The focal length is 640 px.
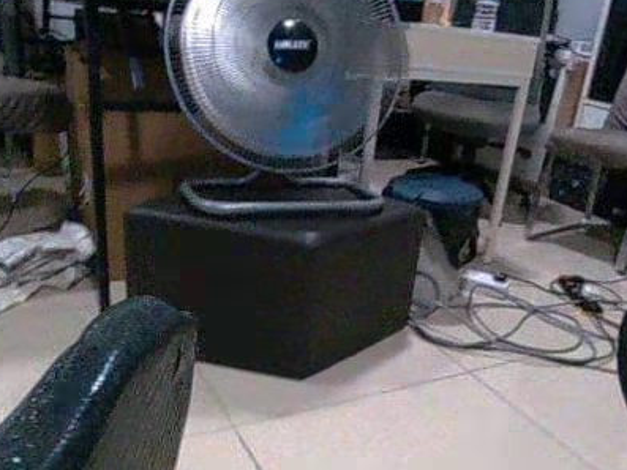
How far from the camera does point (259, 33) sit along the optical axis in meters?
1.199

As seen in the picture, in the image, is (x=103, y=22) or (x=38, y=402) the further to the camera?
(x=103, y=22)

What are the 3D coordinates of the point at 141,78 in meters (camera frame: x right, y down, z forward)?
(-0.348, -0.317, 1.351)

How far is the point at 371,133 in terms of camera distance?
50.07 inches

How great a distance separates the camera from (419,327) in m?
1.449

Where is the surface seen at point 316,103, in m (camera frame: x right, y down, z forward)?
(0.007, -0.247, 1.231)

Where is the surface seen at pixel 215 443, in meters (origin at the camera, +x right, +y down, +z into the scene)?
(-0.158, 0.339, 1.034)

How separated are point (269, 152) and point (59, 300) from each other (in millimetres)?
621

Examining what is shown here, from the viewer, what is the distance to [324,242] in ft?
3.744

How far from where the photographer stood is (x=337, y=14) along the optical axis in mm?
1239

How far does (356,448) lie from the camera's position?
1045mm

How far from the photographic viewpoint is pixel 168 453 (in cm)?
9.0

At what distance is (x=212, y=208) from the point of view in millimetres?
1166

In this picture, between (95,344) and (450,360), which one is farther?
(450,360)

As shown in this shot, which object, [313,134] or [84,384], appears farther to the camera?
[313,134]

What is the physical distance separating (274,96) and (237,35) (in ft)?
0.406

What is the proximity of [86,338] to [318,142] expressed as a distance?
117.7cm

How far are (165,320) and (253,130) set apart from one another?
113.8cm

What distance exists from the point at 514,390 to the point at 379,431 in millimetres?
322

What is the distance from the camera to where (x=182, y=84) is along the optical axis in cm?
118.8

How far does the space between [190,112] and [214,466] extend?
618 mm
